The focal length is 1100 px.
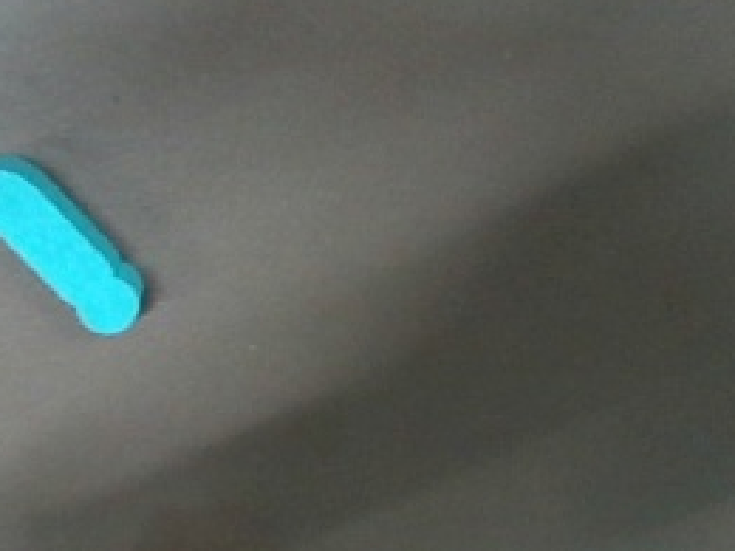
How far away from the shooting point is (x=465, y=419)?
180 millimetres

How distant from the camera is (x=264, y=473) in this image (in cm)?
17.9

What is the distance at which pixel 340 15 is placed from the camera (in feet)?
0.52

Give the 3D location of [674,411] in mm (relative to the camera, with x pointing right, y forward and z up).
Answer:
(49, 184, -22)

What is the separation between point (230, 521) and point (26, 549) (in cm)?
3.4

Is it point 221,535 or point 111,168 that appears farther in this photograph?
point 221,535

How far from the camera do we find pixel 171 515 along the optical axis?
18.0 cm

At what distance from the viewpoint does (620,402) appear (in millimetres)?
183

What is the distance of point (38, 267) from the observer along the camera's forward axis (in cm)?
15.7

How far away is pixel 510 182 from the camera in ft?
0.56

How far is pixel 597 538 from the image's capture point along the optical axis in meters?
0.19

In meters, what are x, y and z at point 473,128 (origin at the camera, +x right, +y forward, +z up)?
(0.016, 0.166, 0.022)

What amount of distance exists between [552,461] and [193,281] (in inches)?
2.61

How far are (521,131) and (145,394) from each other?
7.1 centimetres

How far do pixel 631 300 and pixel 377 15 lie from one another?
6.1 cm

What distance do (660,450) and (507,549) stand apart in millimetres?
30

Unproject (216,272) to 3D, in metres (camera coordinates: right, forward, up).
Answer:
(-0.024, 0.168, 0.000)

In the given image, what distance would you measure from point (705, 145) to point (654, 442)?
1.94 inches

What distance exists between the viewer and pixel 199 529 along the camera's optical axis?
7.13 inches
